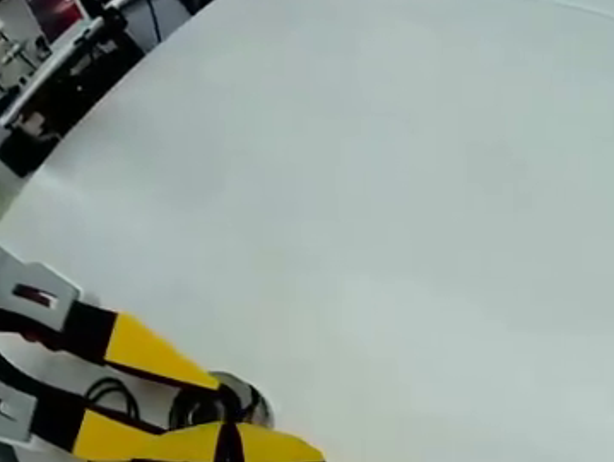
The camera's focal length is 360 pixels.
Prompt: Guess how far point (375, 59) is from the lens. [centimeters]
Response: 27.2 cm.

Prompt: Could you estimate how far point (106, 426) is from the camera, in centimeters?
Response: 10.3 cm.

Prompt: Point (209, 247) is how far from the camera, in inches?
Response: 8.3 in.

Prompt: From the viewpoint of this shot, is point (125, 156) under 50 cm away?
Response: Yes.

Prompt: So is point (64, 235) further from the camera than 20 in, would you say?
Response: No.

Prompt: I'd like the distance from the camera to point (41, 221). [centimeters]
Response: 33.5 cm.

